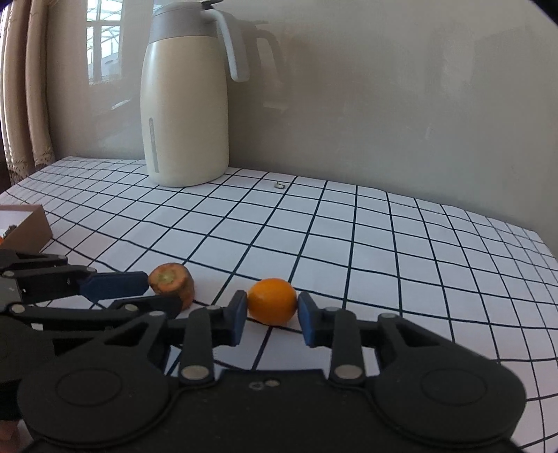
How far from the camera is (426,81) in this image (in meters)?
0.279

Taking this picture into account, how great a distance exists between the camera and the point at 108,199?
1.083ft

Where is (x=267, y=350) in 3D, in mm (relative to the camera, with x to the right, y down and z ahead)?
(-4, 74, 159)

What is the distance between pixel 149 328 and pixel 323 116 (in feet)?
1.232

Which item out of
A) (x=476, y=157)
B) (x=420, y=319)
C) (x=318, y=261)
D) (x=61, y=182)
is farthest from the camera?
(x=61, y=182)

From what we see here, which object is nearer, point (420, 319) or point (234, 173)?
point (420, 319)

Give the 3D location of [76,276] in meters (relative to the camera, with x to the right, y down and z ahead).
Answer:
(-0.127, 0.025, 0.131)

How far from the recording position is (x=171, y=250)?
0.242m

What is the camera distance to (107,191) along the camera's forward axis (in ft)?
1.159

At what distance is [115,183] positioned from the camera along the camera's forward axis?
0.375 metres

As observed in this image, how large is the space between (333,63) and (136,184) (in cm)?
35.7

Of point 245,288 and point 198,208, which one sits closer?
point 245,288

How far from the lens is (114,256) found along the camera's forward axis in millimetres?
229

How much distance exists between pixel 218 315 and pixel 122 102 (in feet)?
1.844

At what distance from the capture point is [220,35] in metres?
0.285

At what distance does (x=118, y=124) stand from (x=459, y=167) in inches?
26.78

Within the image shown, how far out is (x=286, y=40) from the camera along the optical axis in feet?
1.018
